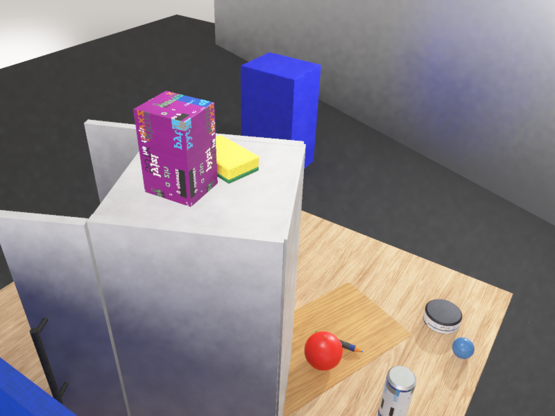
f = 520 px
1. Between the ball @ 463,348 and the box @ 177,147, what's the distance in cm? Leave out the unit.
80.1
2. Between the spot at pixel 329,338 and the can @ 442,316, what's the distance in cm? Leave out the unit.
29.5
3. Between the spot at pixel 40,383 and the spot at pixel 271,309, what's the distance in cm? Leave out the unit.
63.7
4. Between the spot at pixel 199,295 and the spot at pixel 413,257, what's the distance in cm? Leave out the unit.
86.3
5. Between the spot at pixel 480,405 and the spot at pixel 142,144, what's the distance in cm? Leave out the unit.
198.8
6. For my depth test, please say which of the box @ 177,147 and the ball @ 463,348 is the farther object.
ball
